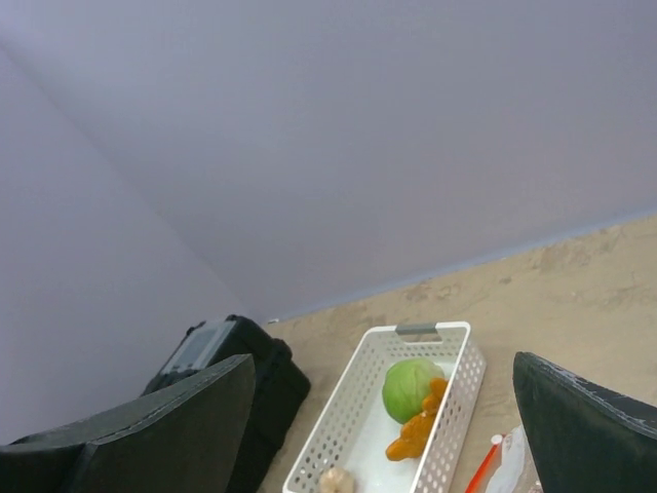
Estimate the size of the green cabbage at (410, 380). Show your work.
True size ~ 9.3 cm
Endpoints: (389, 413), (425, 359)
Size in the image = sqrt((425 - 389)**2 + (413 - 359)**2) = 65 px
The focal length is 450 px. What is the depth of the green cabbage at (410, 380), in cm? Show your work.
Distance = focal length * true size / size in the image = 450 * 9.3 / 65 = 64.4 cm
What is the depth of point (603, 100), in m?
0.67
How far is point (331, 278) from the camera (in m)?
1.06
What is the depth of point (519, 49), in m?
0.65
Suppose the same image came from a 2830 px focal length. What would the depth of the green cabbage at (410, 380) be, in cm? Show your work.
Distance = focal length * true size / size in the image = 2830 * 9.3 / 65 = 404.9 cm
